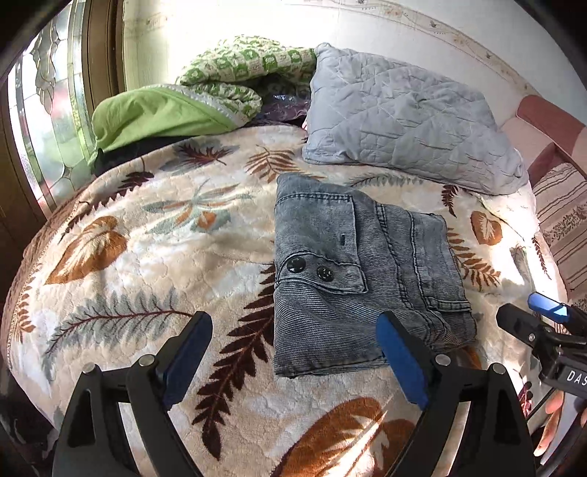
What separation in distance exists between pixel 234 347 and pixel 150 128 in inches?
18.71

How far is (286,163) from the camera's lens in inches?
16.60

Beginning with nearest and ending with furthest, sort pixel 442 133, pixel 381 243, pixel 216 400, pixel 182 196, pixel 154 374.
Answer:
1. pixel 154 374
2. pixel 216 400
3. pixel 381 243
4. pixel 182 196
5. pixel 442 133

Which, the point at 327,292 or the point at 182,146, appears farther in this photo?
the point at 182,146

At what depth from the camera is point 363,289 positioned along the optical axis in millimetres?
170

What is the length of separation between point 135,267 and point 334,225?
23.0cm

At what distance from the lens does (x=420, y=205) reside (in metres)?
0.38

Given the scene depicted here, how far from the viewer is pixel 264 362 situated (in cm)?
17.2

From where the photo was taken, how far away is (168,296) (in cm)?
20.0

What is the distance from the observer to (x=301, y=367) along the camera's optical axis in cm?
12.5

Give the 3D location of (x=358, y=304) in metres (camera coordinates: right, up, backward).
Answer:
(0.049, -0.039, -0.158)

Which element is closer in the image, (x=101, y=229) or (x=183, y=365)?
(x=183, y=365)

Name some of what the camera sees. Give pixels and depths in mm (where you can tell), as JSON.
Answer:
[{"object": "plain green cloth", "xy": [154, 117], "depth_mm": 358}, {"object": "pants", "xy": [361, 271], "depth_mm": 185}, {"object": "stained-glass window", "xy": [48, 109]}, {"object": "green patterned quilt", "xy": [241, 69], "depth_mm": 402}, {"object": "grey quilted pillow", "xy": [407, 121], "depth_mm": 378}, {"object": "blanket", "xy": [154, 257], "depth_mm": 231}]

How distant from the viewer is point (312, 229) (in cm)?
20.9

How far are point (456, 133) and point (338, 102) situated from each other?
29.0 cm

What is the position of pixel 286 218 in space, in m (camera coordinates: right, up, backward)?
(-0.006, 0.032, -0.211)

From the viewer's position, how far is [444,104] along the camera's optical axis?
0.39 meters

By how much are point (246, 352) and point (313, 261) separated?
9.6cm
